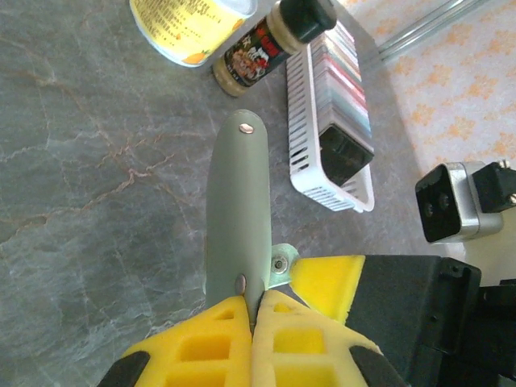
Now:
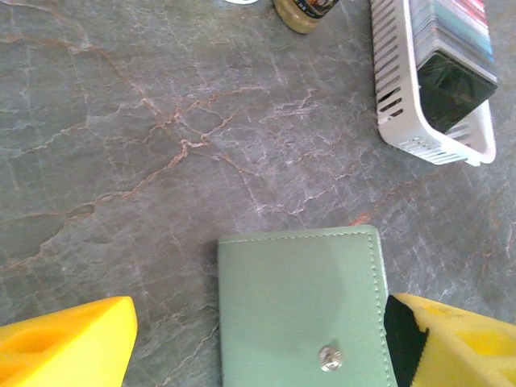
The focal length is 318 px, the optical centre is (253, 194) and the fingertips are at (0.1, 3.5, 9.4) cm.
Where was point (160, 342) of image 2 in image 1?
[96, 345]
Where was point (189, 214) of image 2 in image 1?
[131, 233]
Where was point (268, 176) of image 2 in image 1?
[200, 207]
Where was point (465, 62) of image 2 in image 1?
[352, 135]
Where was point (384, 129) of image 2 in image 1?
[294, 178]
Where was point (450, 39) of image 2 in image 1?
[341, 117]
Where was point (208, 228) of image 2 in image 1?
[147, 246]
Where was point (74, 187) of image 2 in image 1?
[29, 199]
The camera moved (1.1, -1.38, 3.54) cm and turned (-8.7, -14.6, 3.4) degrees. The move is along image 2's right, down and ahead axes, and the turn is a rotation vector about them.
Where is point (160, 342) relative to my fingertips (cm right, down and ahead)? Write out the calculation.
Match in image 1: (96, 345)
Lens distortion: small
Corrected for the turn = (96, 345) rotated by (8.7, 14.6, -3.4) degrees = (199, 286)
Disparity in y = 286 - 342 = -56 px
Pixels from centre = 286 - 194 = 92 px
Depth = (focal length * move down - pixels from centre * move ahead) / disparity = (318 * (-1.38) - 92 * 3.54) / (-56) = (-438.84 - 325.68) / (-56) = -764.52 / (-56) = 13.7 cm
Right of the camera = (x - centre x) * depth / focal length = (160 - 253) * 13.7 / 318 = -4.0 cm
Down from the camera = (y - centre y) * depth / focal length = (342 - 194) * 13.7 / 318 = 6.4 cm
Offset = (right, down, depth) - fingertips = (-4.0, 6.4, 13.7) - (0.1, 3.5, 9.4) = (-4.1, 2.9, 4.3) cm
Between the fingers? no
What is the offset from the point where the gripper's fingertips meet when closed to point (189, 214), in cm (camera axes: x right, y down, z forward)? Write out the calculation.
Match in image 1: (131, 233)
Lens distortion: small
Corrected for the turn = (131, 233) rotated by (8.7, 14.6, -3.4) degrees = (219, 188)
Disparity in x = 219 - 189 = 30 px
Pixels from centre = 219 - 253 = -34 px
Depth = (focal length * move right - pixels from centre * move ahead) / disparity = (318 * 1.1 - (-34) * 3.54) / 30 = (349.8 - (-120.36)) / 30 = 470.16 / 30 = 15.7 cm
Right of the camera = (x - centre x) * depth / focal length = (189 - 253) * 15.7 / 318 = -3.2 cm
Down from the camera = (y - centre y) * depth / focal length = (214 - 194) * 15.7 / 318 = 1.0 cm
Offset = (right, down, depth) - fingertips = (-3.2, 1.0, 15.7) - (0.1, 3.5, 9.4) = (-3.3, -2.5, 6.3) cm
Between the fingers? no
